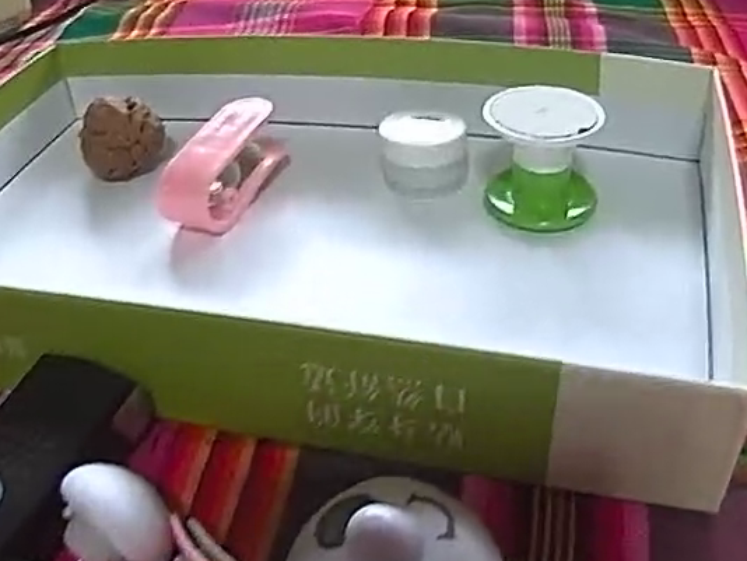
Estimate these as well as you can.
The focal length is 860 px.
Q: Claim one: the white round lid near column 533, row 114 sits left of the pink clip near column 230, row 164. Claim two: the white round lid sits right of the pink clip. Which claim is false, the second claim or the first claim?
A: the first claim
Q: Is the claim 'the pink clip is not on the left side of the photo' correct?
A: no
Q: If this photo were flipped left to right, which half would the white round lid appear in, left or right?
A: left
